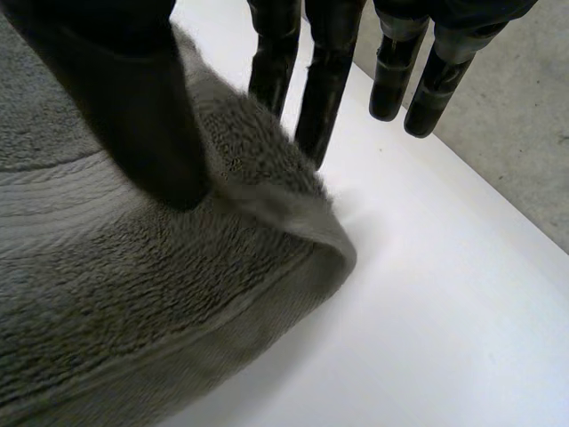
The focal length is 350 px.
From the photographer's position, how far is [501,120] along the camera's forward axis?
518 mm

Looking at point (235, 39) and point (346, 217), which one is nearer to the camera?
point (346, 217)

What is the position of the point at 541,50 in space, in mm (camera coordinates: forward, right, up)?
(476, 357, 220)

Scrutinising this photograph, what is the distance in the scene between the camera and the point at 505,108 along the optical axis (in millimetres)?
512

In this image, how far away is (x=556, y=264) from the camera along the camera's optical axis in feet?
1.69

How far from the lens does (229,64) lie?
1.906ft

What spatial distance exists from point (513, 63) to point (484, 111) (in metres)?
0.07

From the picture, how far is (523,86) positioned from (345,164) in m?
0.28

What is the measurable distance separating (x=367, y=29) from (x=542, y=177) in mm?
364

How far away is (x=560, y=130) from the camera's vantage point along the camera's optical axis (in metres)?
0.48

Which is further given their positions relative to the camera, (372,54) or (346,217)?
(372,54)

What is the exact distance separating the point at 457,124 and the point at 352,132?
6.47 inches

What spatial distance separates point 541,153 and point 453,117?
13.2 cm

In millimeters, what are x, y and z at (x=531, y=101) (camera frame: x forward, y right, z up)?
(494, 356, 155)

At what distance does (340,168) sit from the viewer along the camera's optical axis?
0.50 m

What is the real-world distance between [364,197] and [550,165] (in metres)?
0.28

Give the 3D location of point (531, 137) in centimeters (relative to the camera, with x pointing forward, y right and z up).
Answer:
(50.2, 36.2, 10.6)

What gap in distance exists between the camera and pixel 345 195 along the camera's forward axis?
18.10 inches

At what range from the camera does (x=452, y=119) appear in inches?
21.84

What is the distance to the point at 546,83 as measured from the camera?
0.48 m
